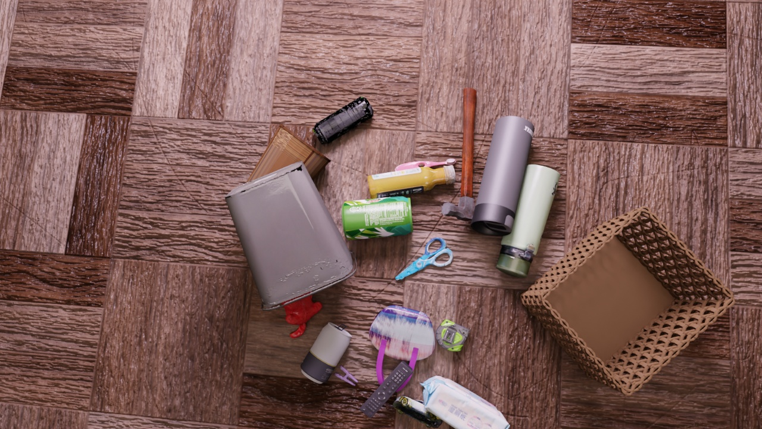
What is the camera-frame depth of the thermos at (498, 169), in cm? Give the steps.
Edge pixels: (518, 116), (489, 235)
True size across the line of sight ≈ 25.2 cm
Size in pixels = √((518 − 489)² + (235 − 116)²) = 122 px
Focal length ≈ 550 px
Depth = focal length × true size ÷ size in pixels = 550 × 25.2 ÷ 122 = 113.6 cm
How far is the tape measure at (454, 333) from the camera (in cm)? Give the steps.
Edge pixels: (436, 329), (464, 342)
True size across the line of sight ≈ 6.4 cm
Size in pixels = √((464 − 436)² + (342 − 329)²) = 31 px
Depth = focal length × true size ÷ size in pixels = 550 × 6.4 ÷ 31 = 113.5 cm
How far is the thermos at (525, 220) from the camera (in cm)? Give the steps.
Edge pixels: (546, 166), (510, 275)
True size across the line of sight ≈ 23.8 cm
Size in pixels = √((546 − 510)² + (275 − 166)²) = 115 px
Depth = focal length × true size ÷ size in pixels = 550 × 23.8 ÷ 115 = 113.8 cm
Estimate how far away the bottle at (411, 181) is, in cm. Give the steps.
Edge pixels: (368, 188), (455, 174)
True size across the line of sight ≈ 19.0 cm
Size in pixels = √((455 − 368)² + (188 − 174)²) = 88 px
Depth = focal length × true size ÷ size in pixels = 550 × 19.0 ÷ 88 = 118.8 cm
